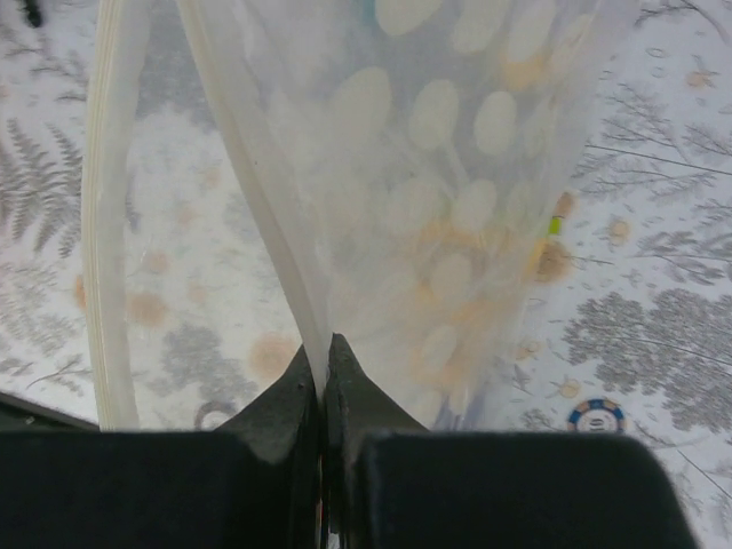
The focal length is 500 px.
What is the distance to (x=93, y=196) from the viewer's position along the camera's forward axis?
34.7cm

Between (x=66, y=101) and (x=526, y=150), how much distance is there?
0.317m

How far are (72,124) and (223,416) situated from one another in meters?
0.247

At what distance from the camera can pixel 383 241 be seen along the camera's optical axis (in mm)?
328

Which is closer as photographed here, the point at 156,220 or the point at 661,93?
the point at 661,93

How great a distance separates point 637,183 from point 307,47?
22.9cm

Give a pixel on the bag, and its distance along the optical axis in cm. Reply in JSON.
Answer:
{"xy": [435, 172], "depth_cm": 32.6}

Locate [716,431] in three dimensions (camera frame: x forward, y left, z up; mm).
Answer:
(373, -252, -114)

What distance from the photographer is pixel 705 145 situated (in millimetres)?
325

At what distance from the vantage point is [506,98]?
32.0 centimetres

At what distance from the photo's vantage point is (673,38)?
0.311 m

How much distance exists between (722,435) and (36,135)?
0.542 meters

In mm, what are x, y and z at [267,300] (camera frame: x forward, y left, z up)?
(363, 74, -19)

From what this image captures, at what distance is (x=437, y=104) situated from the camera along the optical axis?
317mm

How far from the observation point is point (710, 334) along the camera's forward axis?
1.166ft

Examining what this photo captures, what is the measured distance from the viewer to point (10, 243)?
360 millimetres

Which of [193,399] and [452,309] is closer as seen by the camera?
[452,309]

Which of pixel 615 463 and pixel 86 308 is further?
pixel 86 308
